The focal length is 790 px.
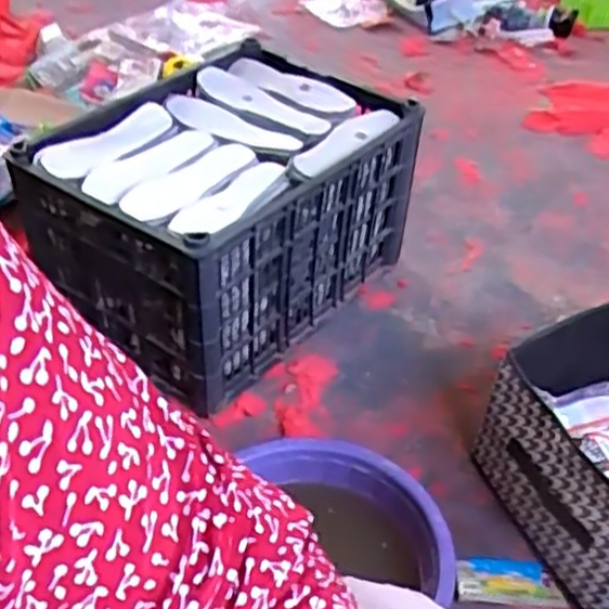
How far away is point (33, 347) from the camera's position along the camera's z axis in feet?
0.709

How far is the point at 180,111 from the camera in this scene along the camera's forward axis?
1.281 m

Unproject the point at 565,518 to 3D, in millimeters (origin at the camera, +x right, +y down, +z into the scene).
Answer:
(289, 237, 856)

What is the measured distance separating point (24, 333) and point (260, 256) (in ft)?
2.746

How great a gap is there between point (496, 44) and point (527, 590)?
193.3cm

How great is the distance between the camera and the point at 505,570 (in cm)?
90.1

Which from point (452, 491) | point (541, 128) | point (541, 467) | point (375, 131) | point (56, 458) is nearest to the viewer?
point (56, 458)

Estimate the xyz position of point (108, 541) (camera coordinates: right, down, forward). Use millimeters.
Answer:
(-59, 72, 236)

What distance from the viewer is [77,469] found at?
224mm

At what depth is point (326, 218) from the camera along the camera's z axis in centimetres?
116.1

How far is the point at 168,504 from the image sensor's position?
25.6 cm

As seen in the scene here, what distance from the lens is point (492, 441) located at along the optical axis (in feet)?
3.188

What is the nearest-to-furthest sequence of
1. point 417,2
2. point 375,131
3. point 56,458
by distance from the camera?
point 56,458 < point 375,131 < point 417,2

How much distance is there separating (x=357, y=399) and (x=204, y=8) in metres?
1.999

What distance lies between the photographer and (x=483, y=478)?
1010 millimetres

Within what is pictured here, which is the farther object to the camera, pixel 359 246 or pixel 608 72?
pixel 608 72

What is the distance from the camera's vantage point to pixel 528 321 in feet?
4.141

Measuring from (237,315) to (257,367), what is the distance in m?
0.136

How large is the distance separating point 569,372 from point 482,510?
22.1 centimetres

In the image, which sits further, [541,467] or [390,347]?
[390,347]

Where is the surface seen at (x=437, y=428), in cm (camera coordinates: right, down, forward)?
(18.3, 17.1, 107.5)

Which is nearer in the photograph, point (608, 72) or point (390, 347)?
point (390, 347)

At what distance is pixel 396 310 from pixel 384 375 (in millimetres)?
139
